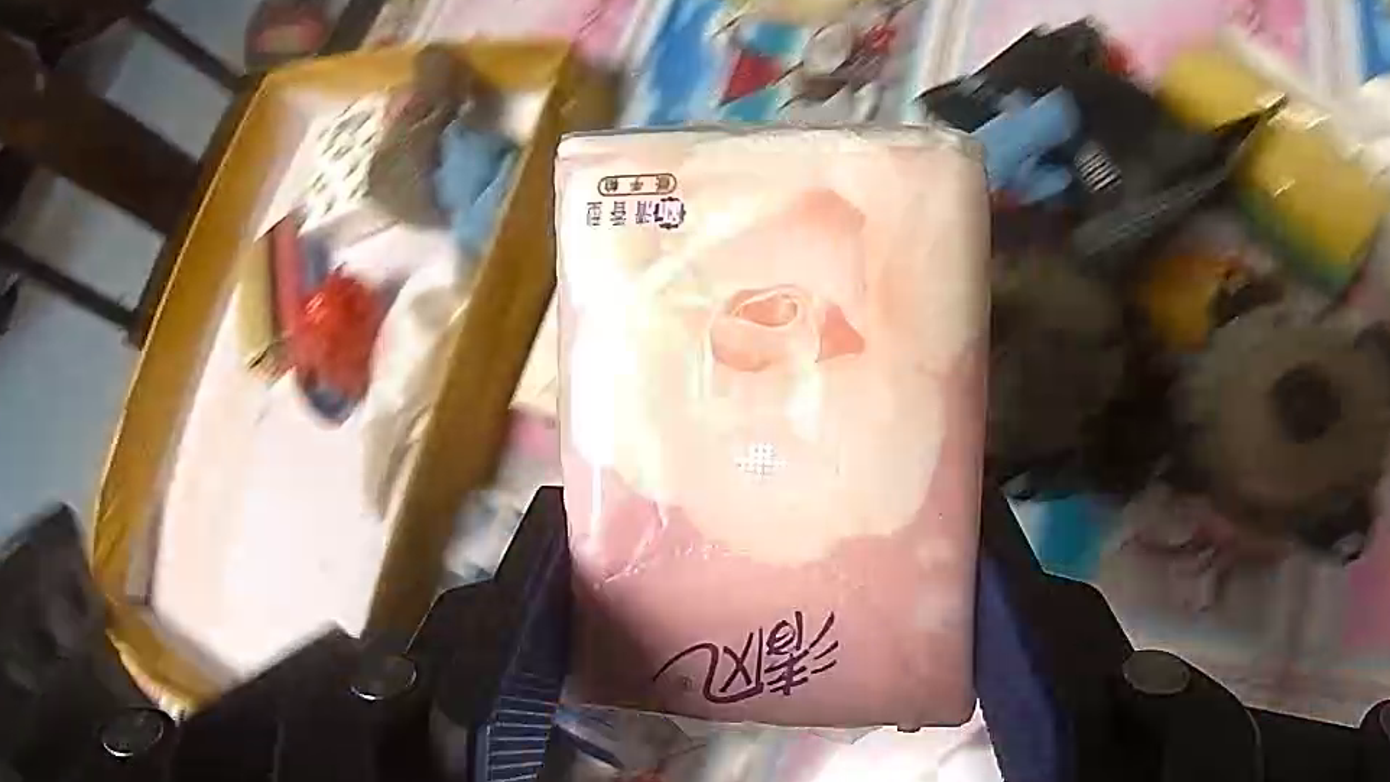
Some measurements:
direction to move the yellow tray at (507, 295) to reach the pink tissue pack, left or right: right
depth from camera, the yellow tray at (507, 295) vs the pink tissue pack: farther
